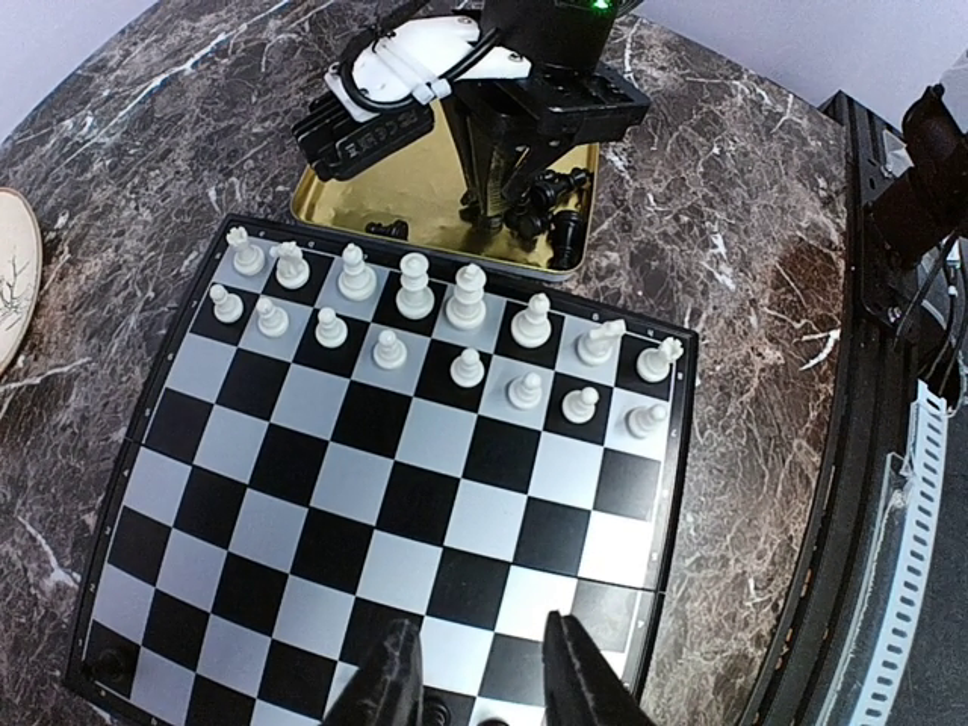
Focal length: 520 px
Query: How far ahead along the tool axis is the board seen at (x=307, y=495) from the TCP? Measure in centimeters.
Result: 11.7 cm
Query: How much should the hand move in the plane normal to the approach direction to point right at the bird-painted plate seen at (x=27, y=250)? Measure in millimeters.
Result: left by 302 mm and up by 54 mm
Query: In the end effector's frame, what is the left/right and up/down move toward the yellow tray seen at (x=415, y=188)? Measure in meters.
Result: left by 0.038 m and up by 0.062 m
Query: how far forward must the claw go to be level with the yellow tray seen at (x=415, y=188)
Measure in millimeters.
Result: 262 mm
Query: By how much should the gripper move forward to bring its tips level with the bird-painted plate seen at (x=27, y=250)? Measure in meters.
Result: 0.200 m
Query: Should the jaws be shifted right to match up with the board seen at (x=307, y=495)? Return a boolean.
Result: false
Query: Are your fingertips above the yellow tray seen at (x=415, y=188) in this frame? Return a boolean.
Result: false
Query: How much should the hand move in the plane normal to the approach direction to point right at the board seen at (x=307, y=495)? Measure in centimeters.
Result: left by 7.7 cm and down by 5.8 cm
